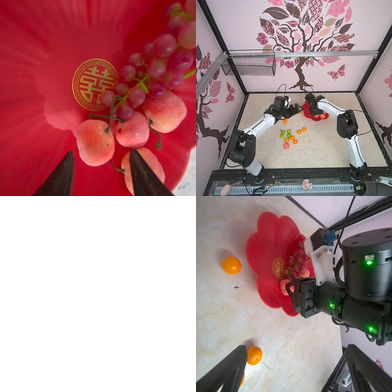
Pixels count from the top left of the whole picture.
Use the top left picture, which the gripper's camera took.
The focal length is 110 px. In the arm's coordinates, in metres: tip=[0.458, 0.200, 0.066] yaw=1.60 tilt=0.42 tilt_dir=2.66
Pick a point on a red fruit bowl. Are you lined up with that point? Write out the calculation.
Red fruit bowl: at (0, 68)
Going straight down, the gripper lands at: (99, 153)
Error right in the picture ≈ -0.082 m
Error up in the picture ≈ 0.070 m
Picture right, in the arm's axes = (cos(yaw), sin(yaw)) = (cos(1.60), sin(1.60)) = (-0.029, 1.000)
Picture up, in the arm's axes = (-sin(yaw), cos(yaw)) = (-1.000, -0.029)
Move = error right × picture right + error up × picture up = -0.082 × (-0.029, 1.000) + 0.070 × (-1.000, -0.029) = (-0.068, -0.084) m
Goal = tip + move = (0.458, 0.200) + (-0.068, -0.084) = (0.390, 0.116) m
Distance to move = √((-0.068)² + (-0.084)²) = 0.108 m
Lined up (within 0.02 m)? 0.108 ≥ 0.02, so no
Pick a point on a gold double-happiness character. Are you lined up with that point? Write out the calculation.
Gold double-happiness character: at (93, 83)
Going straight down, the gripper lands at: (99, 153)
Error right in the picture ≈ 0.002 m
Error up in the picture ≈ 0.058 m
Picture right, in the arm's axes = (cos(yaw), sin(yaw)) = (cos(1.60), sin(1.60)) = (-0.029, 1.000)
Picture up, in the arm's axes = (-sin(yaw), cos(yaw)) = (-1.000, -0.029)
Move = error right × picture right + error up × picture up = 0.002 × (-0.029, 1.000) + 0.058 × (-1.000, -0.029) = (-0.058, 0.000) m
Goal = tip + move = (0.458, 0.200) + (-0.058, 0.000) = (0.400, 0.200) m
Distance to move = √((-0.058)² + 0.000²) = 0.058 m
Lined up (within 0.02 m)? 0.058 ≥ 0.02, so no
